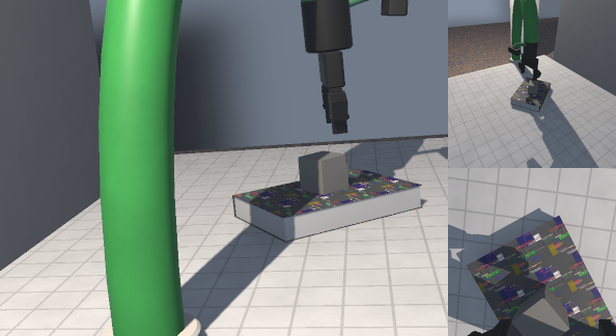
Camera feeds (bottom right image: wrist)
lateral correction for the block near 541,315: left
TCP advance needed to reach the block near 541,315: 4.1 centimetres
